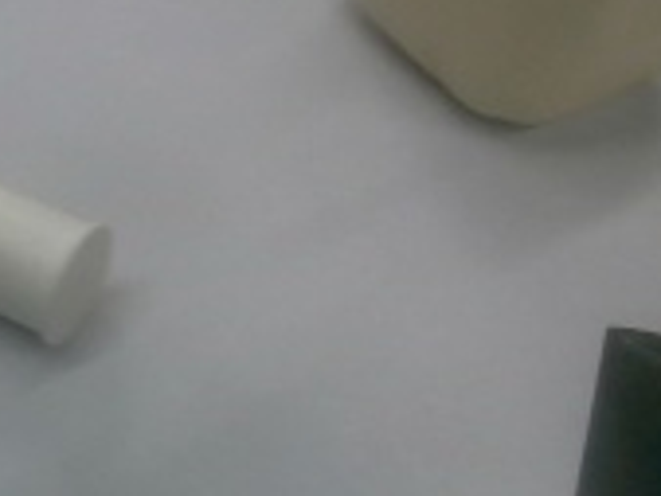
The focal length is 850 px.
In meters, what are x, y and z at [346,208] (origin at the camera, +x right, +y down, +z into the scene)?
(0.003, -0.009, 0.214)

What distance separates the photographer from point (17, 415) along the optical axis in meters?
0.153

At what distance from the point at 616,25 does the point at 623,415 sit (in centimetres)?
15.0

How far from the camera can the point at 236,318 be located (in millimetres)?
183

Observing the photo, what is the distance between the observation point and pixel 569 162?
247 mm

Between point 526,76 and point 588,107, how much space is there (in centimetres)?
4.2

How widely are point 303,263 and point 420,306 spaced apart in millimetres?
28

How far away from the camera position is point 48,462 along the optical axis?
0.489 ft

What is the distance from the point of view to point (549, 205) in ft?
0.765

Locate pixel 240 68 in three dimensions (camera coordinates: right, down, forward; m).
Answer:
(-0.026, -0.050, 0.240)

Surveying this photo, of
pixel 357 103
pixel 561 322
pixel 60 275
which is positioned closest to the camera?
pixel 60 275

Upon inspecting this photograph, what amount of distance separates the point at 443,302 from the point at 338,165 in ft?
0.150

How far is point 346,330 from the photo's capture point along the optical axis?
189 millimetres

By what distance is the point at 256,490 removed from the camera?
0.158 m

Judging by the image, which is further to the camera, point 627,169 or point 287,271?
point 627,169

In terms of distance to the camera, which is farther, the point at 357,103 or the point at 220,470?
the point at 357,103

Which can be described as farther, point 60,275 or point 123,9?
point 123,9

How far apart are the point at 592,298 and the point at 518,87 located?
5.7cm

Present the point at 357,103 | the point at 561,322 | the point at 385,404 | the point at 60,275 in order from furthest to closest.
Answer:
the point at 357,103
the point at 561,322
the point at 385,404
the point at 60,275

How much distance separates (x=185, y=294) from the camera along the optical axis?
0.602 feet

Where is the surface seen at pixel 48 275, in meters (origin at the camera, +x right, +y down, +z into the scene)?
(-0.052, 0.005, 0.150)

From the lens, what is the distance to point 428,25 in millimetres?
240

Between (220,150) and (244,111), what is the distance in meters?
0.017
